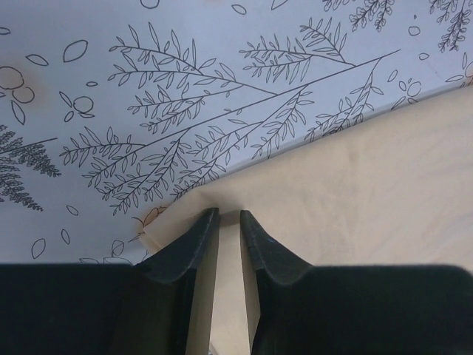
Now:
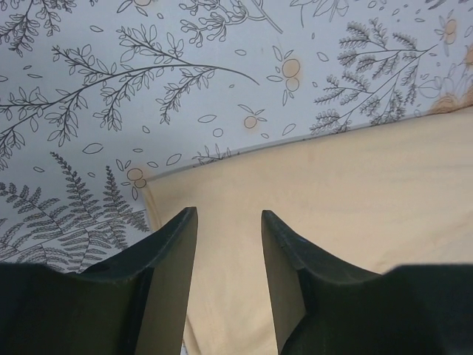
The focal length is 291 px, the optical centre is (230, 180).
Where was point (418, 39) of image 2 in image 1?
out of view
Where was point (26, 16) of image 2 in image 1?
out of view
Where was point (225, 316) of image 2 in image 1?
hidden
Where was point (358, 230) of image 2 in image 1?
[396, 176]
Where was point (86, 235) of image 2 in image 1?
out of view
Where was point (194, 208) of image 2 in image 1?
on the gripper
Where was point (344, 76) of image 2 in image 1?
out of view
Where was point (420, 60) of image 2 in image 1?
out of view
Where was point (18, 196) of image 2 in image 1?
out of view
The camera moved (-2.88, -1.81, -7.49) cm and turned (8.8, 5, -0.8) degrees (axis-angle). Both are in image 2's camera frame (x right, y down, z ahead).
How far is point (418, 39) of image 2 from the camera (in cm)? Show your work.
Same point in image 1: out of view, so can't triangulate
Estimated depth ≈ 20.9 cm
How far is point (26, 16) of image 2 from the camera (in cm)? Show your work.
Same point in image 1: out of view, so can't triangulate
Estimated depth ≈ 13.0 cm
